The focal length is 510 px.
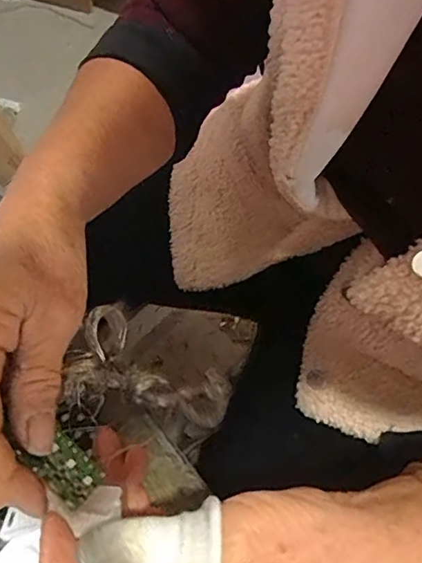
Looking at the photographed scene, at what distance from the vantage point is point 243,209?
465mm

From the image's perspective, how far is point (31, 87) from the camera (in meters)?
1.145

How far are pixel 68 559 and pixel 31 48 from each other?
3.921 feet

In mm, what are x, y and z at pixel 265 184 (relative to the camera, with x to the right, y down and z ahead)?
(45, -85, 431)

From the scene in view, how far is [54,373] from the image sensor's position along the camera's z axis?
0.223 m

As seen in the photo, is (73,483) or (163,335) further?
(163,335)

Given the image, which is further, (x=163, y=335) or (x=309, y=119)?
(x=163, y=335)

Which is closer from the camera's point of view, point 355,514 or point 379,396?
point 355,514

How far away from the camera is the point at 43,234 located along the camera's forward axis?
0.222 metres

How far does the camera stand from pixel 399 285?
0.283m

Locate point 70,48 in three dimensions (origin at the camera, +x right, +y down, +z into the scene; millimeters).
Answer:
(-342, -566, 1164)

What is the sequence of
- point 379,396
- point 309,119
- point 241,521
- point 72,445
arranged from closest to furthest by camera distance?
point 241,521 < point 72,445 < point 309,119 < point 379,396

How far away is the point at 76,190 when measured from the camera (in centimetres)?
24.8

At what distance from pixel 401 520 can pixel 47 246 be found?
18.8cm

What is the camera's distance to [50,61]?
1.146 metres

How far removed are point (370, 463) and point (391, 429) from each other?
0.032 meters

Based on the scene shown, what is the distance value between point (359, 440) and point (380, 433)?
0.018 meters

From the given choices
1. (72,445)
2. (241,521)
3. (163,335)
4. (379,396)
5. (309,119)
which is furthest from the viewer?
(163,335)

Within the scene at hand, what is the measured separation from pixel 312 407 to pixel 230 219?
17.7cm

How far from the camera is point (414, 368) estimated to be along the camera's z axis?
399 mm

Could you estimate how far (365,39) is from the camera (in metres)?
0.218

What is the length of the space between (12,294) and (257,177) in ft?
0.909

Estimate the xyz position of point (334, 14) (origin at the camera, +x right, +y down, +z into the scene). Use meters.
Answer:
(0.053, -0.115, 0.213)
